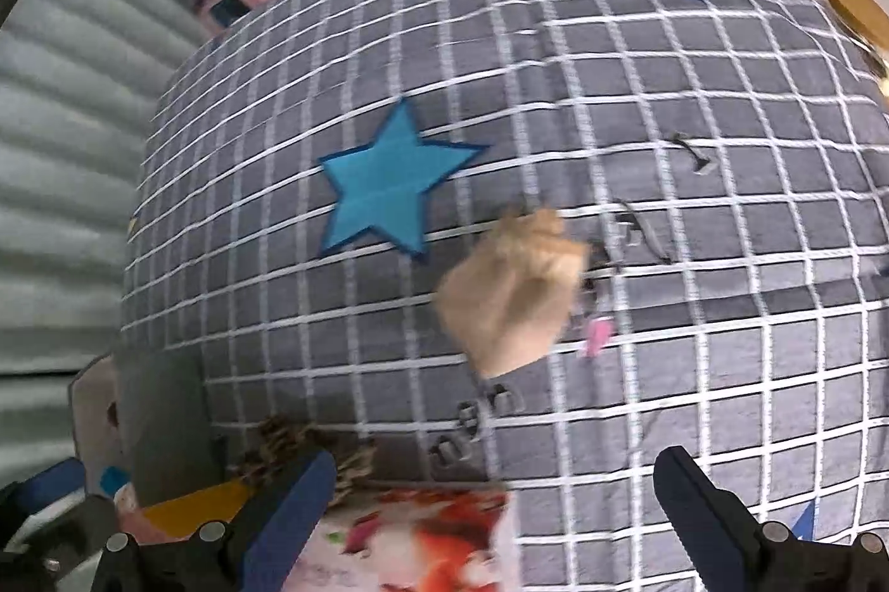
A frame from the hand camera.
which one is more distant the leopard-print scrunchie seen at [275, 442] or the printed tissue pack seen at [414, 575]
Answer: The leopard-print scrunchie is more distant.
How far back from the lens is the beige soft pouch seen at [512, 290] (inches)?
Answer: The camera is 7.1 in from the beige soft pouch seen at [512, 290].
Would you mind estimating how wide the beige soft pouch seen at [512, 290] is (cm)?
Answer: About 7.6 cm, judging by the image.
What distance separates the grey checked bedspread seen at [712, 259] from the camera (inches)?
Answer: I'd say 7.7 in.
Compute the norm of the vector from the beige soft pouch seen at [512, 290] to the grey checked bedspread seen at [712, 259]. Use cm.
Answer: Looks like 11.9 cm.
